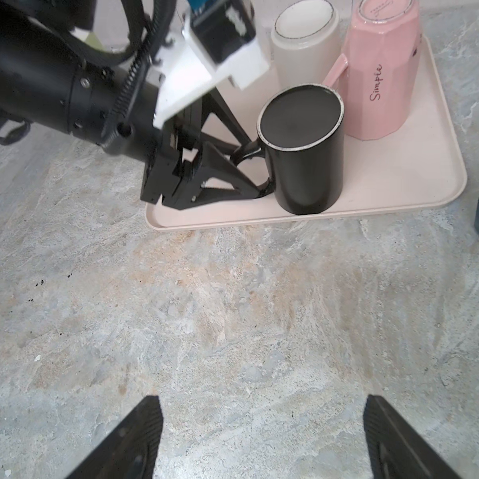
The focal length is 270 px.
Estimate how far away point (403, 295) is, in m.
0.265
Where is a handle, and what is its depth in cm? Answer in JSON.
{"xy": [342, 64], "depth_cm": 28.1}
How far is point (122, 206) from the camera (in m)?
0.417
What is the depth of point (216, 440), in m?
0.257
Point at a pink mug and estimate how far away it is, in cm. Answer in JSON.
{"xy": [374, 70], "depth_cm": 27.0}
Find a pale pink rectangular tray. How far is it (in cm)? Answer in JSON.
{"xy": [406, 170], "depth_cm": 31.3}
